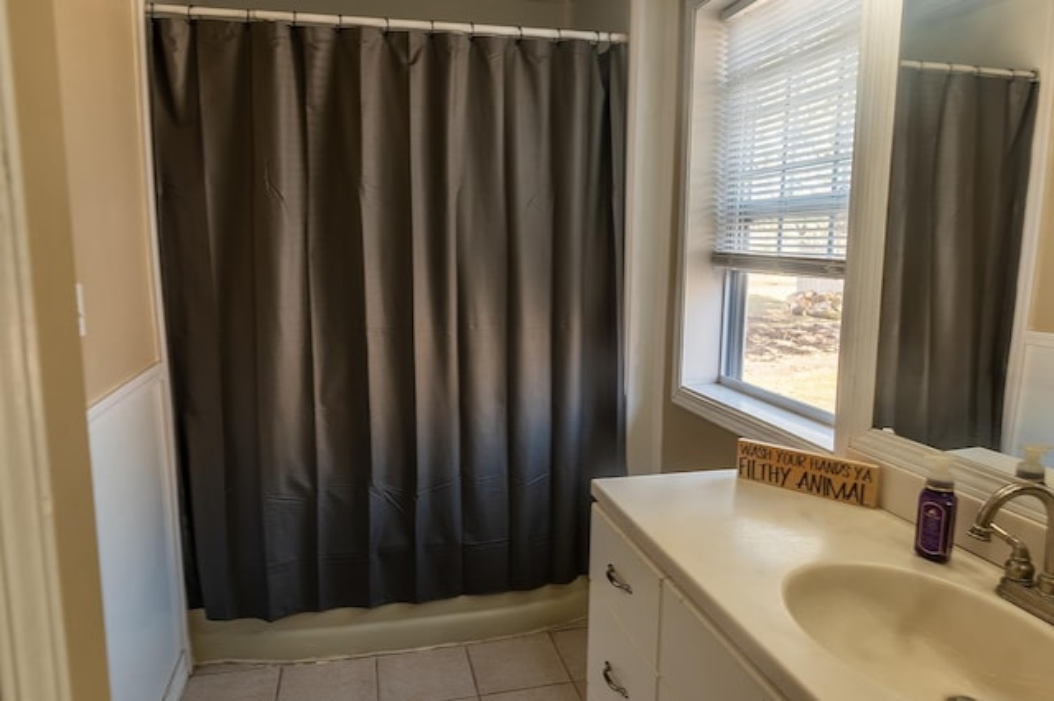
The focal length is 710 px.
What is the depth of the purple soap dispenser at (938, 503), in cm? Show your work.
Edges: (943, 455), (931, 561)
Physical size: about 17.6 cm
Size in pixels = sqrt((943 - 931)^2 + (561 - 455)^2) = 107 px
Depth = focal length * physical size / size in pixels = 710 * 17.6 / 107 = 116.8 cm
